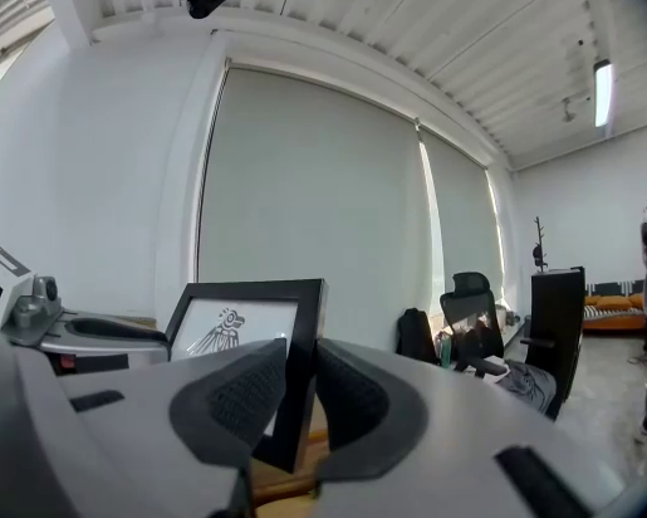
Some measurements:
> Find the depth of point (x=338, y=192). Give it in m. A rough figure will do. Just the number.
1.2
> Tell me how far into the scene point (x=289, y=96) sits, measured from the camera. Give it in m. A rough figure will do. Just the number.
1.1
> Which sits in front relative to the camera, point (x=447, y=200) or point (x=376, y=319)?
point (x=376, y=319)
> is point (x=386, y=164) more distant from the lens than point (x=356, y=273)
yes
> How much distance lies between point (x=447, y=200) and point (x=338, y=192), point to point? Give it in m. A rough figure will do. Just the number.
1.4
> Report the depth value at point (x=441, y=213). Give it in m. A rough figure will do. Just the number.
1.7
